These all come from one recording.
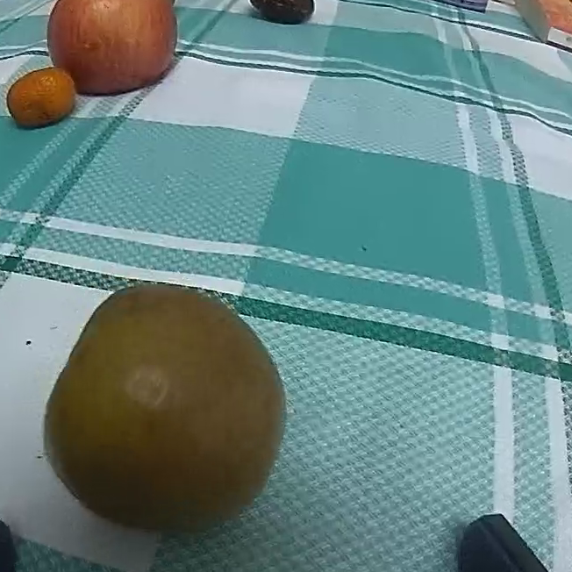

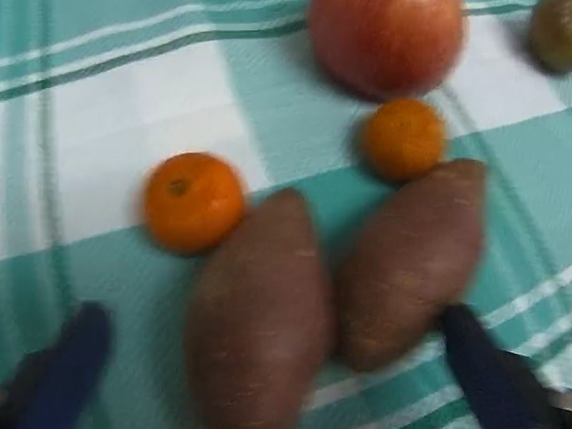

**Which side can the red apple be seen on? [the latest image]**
right

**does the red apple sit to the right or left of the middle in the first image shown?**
left

